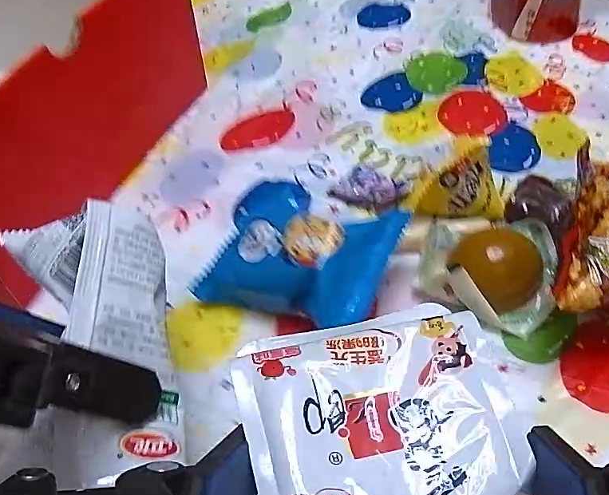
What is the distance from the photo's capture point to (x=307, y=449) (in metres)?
0.129

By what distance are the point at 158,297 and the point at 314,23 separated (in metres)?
0.330

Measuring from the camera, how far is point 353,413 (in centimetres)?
13.3

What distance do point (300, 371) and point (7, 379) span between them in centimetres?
6.8

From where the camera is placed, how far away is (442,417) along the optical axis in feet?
0.431

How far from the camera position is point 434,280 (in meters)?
0.256

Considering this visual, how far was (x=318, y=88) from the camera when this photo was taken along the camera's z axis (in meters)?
0.392

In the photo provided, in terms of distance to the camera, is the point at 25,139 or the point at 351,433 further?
the point at 25,139

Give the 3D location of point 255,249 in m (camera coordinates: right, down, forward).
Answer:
(-0.021, 0.001, 0.259)

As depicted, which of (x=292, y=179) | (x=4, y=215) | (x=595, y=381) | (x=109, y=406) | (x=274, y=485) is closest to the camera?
(x=274, y=485)

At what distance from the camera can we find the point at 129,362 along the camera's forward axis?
0.575ft

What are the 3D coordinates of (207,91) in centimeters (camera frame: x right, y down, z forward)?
(-6.9, -10.9, 40.6)

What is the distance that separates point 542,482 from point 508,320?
0.142 m

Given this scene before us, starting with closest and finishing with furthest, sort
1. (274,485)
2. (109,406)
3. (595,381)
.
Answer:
(274,485) < (109,406) < (595,381)

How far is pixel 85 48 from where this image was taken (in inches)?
11.34

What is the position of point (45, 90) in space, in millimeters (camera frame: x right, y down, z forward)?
(-130, -78, 271)

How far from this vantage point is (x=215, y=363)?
0.257 m

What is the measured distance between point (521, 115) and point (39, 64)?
0.930 ft

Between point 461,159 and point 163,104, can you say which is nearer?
point 461,159

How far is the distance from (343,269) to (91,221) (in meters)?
0.103

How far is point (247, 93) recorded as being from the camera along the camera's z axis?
397 millimetres

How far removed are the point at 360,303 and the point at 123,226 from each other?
99 mm

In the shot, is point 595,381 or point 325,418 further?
point 595,381
